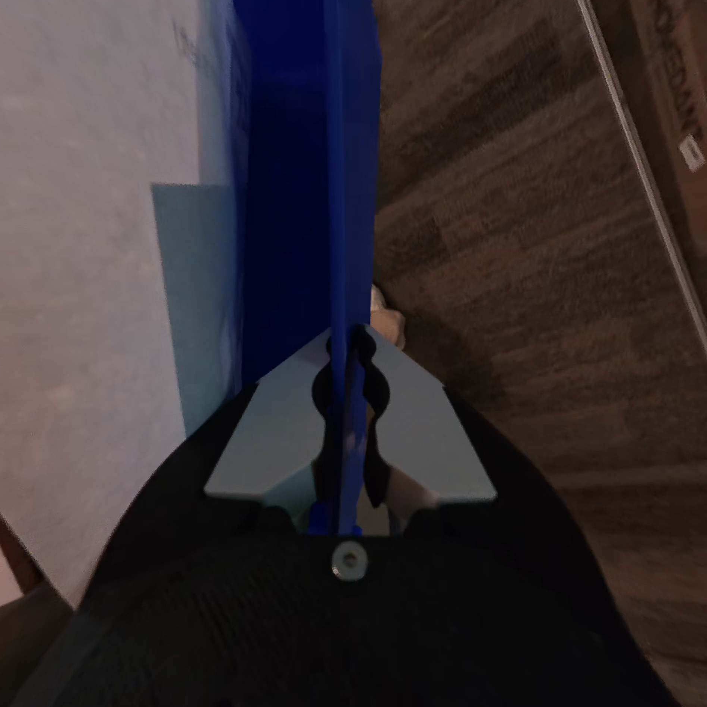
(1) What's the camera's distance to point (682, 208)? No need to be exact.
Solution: Approx. 66 centimetres
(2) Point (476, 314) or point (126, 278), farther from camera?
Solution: Point (476, 314)
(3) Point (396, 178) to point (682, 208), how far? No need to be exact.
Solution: Approx. 70 centimetres
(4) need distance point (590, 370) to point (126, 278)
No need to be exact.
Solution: Approx. 108 centimetres
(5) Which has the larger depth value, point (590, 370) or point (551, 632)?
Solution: Point (590, 370)
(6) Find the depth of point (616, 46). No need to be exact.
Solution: Approx. 70 centimetres
